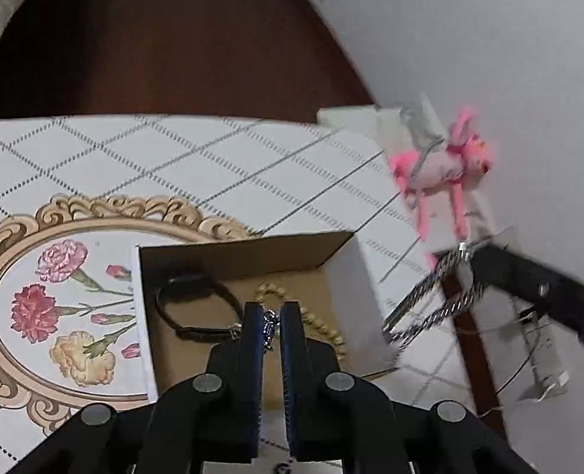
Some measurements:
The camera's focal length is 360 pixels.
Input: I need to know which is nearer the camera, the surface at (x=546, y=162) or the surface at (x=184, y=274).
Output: The surface at (x=184, y=274).
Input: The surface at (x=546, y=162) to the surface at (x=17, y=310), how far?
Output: 92.2 centimeters.
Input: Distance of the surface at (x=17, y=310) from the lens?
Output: 22.4 centimeters.
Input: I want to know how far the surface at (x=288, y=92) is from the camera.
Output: 116.8 centimeters.
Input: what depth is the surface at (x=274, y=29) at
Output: 134.6 centimeters.
